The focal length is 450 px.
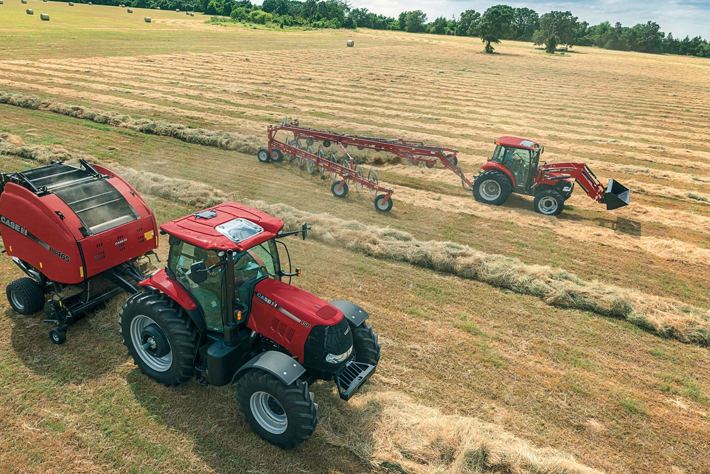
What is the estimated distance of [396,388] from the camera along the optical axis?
6643 millimetres

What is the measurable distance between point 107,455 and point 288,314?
8.92 feet

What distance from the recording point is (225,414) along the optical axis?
5.91 meters

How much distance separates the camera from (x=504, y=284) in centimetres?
963

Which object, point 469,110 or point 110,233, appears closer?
point 110,233

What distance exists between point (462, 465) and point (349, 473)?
1.33 metres

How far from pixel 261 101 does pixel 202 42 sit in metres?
33.1

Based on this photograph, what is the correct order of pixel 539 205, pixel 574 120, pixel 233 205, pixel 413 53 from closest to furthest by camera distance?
1. pixel 233 205
2. pixel 539 205
3. pixel 574 120
4. pixel 413 53

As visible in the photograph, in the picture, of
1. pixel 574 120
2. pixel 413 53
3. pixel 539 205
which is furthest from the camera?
pixel 413 53

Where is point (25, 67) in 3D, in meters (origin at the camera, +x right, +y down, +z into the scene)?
(-22.52, -11.58, 30.35)

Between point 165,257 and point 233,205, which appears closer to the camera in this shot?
point 233,205

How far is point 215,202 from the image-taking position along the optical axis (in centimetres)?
1243

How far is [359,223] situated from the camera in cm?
1206

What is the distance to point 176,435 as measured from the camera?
559cm

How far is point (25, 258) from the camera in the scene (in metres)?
7.29

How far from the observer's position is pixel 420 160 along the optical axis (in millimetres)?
16484

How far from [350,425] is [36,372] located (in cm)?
465

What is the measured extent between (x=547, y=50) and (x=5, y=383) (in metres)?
83.1

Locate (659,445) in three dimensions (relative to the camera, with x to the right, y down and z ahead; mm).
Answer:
(4086, 2800, 5989)

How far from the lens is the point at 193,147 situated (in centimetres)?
1790

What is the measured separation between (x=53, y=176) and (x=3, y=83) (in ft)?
81.1

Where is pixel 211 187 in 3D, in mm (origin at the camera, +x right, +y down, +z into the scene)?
(-4358, -1510, 13498)

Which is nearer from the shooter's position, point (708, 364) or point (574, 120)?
point (708, 364)
